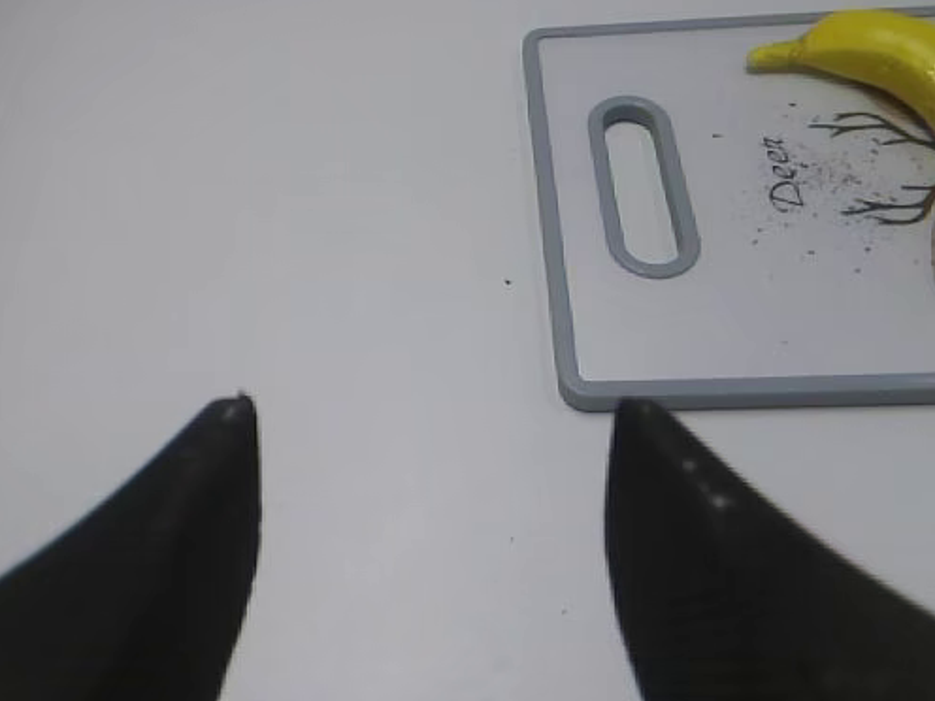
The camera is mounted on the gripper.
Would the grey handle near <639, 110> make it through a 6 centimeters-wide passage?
yes
